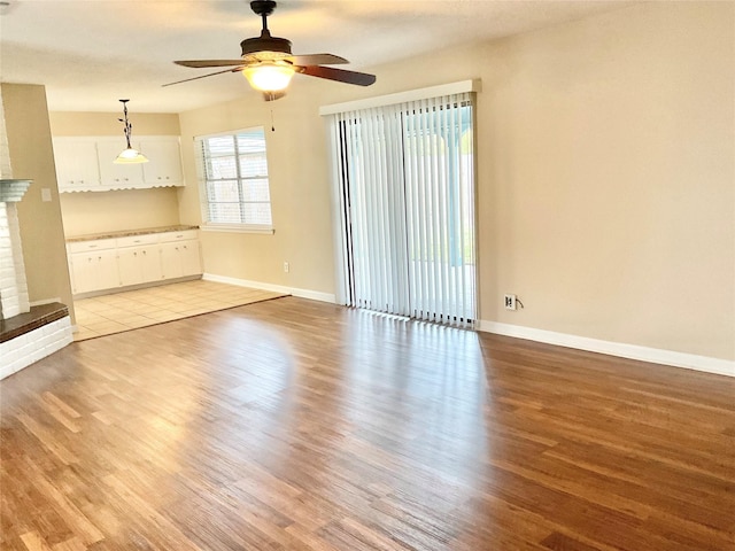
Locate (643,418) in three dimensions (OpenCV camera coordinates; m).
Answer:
(1.50, 0.77, 3.14)

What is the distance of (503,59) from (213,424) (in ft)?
11.3

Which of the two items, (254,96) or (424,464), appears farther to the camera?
(254,96)

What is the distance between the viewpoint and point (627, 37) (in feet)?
12.6

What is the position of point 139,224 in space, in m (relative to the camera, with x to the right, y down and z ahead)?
(-3.33, -0.75, 8.48)

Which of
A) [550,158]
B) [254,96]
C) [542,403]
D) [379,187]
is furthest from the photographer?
[254,96]

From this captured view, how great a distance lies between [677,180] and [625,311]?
96 centimetres

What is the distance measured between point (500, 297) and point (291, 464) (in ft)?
8.71

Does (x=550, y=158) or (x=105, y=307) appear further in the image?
(x=105, y=307)

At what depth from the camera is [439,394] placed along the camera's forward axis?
143 inches

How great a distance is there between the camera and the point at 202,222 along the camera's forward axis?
8375mm

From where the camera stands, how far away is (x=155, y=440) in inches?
126

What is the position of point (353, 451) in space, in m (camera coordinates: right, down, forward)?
(-0.07, 0.89, 2.93)

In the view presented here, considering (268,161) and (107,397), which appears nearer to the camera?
(107,397)

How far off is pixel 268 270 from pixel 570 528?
569 centimetres

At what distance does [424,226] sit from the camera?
528 centimetres

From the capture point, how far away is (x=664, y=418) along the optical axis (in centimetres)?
313

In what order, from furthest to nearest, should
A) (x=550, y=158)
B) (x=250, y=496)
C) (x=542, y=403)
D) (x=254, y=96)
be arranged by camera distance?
(x=254, y=96), (x=550, y=158), (x=542, y=403), (x=250, y=496)

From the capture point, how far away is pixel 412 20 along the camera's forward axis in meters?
3.88

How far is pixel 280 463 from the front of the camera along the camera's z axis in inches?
112

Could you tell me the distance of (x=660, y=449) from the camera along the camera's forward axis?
2787 mm

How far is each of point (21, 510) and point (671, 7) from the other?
4.50 metres

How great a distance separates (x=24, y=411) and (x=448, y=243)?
135 inches
